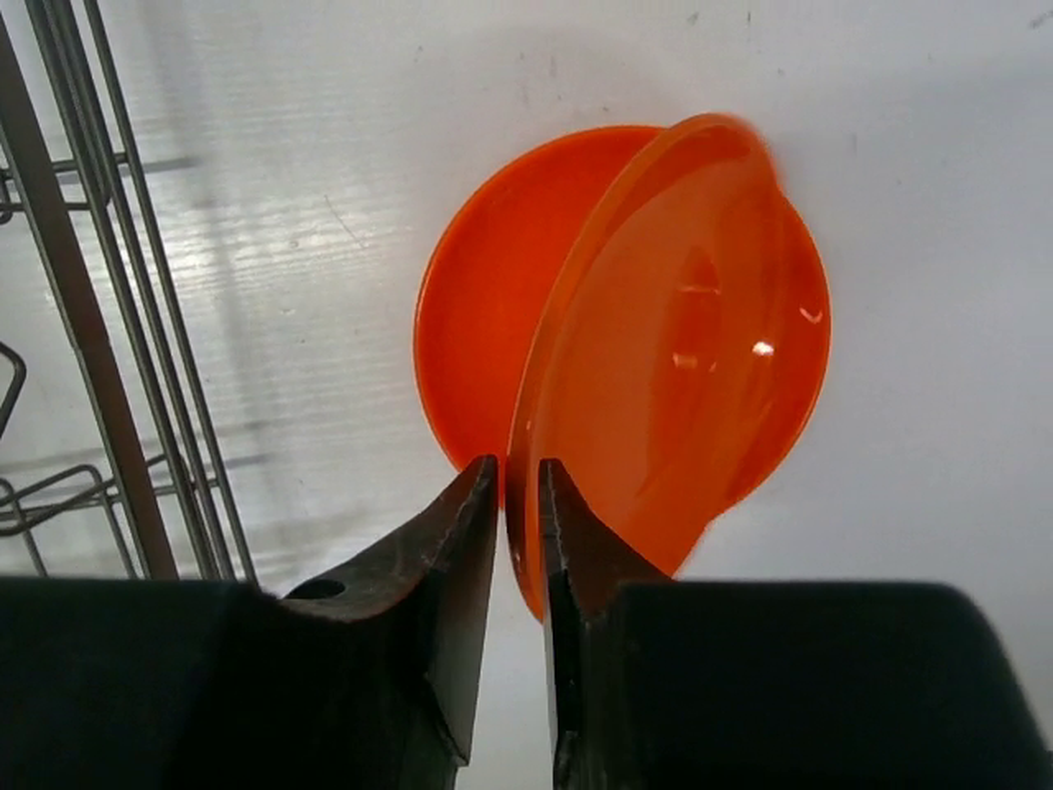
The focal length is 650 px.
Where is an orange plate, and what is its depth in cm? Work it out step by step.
Pixel: (502, 250)
Edges: (432, 427), (574, 134)
Size in pixels = √((574 - 432)² + (427 - 134)²) = 326 px
True size ≈ 11.2 cm
Distance = focal length × true size / size in pixels = 650 × 11.2 / 326 = 22.3 cm
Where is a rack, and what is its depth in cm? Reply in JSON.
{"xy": [104, 165], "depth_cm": 21.4}
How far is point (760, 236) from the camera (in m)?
0.216
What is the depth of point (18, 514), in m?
0.241
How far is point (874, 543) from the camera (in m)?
0.274
